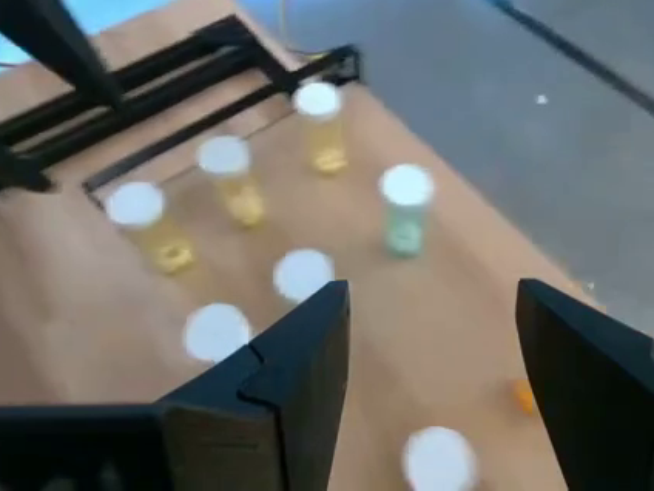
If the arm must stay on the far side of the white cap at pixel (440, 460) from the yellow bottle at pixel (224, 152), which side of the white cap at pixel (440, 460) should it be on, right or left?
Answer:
Right
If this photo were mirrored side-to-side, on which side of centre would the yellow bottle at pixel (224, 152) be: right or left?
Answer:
Right
